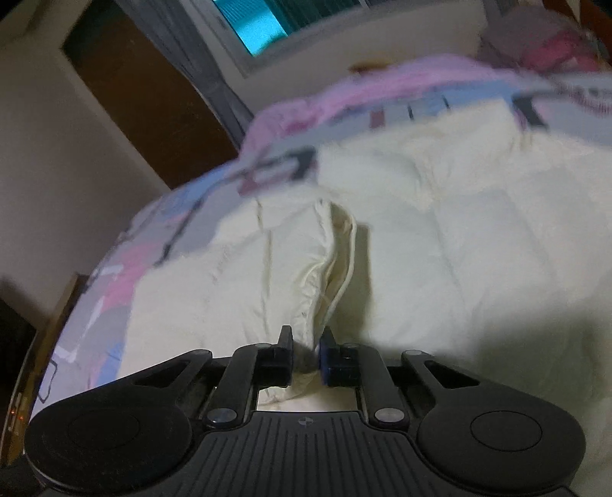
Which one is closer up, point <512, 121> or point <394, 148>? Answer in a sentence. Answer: Comparing point <512, 121> with point <394, 148>, the nearer to the camera is point <512, 121>.
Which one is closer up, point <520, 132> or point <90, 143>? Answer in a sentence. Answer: Comparing point <520, 132> with point <90, 143>, the nearer to the camera is point <520, 132>.
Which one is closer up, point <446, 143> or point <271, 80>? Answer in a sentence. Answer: Comparing point <446, 143> with point <271, 80>, the nearer to the camera is point <446, 143>.
